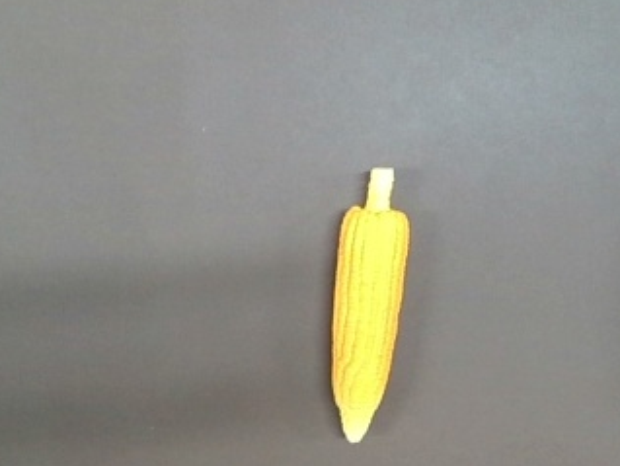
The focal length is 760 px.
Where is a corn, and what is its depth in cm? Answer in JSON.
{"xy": [369, 305], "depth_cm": 55.2}
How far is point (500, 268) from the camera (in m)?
0.58
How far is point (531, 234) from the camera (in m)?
0.58
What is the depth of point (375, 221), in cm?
54.2
